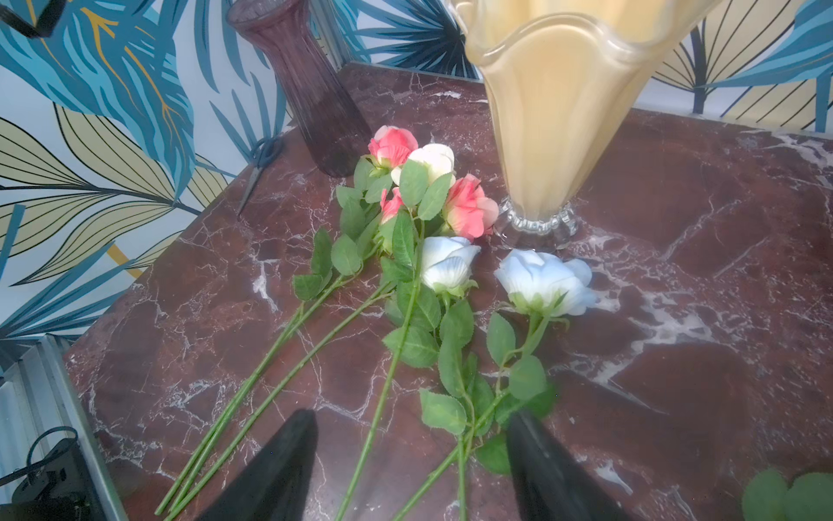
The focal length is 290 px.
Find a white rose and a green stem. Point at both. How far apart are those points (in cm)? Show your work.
White rose: at (533, 275), depth: about 27.0 cm
Green stem: at (418, 283), depth: about 30.7 cm
Offset in the image plane: about 10.6 cm
Depth offset = 30.7 - 27.0 = 3.7 cm
Straight-line distance = sqrt(offset in the image plane^2 + depth offset^2) = sqrt(10.6^2 + 3.7^2) = 11.2 cm
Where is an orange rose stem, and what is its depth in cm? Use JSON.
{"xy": [380, 294], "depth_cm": 36.1}
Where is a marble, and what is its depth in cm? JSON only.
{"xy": [692, 370], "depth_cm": 25.0}
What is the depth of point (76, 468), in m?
0.334
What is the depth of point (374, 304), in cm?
35.8
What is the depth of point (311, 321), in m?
0.367
